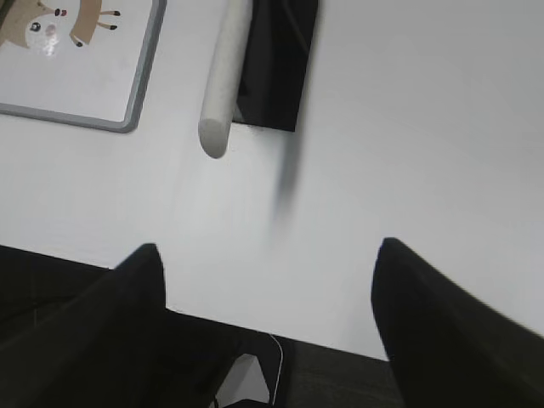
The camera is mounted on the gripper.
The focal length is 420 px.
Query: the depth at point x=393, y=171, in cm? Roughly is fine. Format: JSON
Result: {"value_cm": 40}
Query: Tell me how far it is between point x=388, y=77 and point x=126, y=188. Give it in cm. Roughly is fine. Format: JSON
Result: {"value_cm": 28}
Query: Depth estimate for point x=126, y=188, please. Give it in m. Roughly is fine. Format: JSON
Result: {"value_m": 0.41}
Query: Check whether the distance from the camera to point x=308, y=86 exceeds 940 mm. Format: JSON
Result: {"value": false}
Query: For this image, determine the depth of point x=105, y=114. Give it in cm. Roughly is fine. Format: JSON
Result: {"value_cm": 42}
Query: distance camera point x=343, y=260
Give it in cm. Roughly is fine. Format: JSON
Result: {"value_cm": 39}
